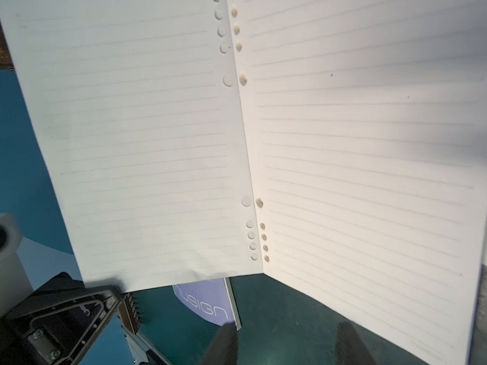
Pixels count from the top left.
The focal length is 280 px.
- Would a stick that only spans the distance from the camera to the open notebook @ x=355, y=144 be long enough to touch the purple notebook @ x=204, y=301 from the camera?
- no
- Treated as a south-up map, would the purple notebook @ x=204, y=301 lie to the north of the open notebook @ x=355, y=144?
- yes
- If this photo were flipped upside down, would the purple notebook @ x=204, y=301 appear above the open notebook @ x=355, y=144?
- yes
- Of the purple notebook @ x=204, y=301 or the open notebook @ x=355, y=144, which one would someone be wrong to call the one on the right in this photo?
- the purple notebook
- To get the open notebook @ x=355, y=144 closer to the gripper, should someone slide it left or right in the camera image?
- left
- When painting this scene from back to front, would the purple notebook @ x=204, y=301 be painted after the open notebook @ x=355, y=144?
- no
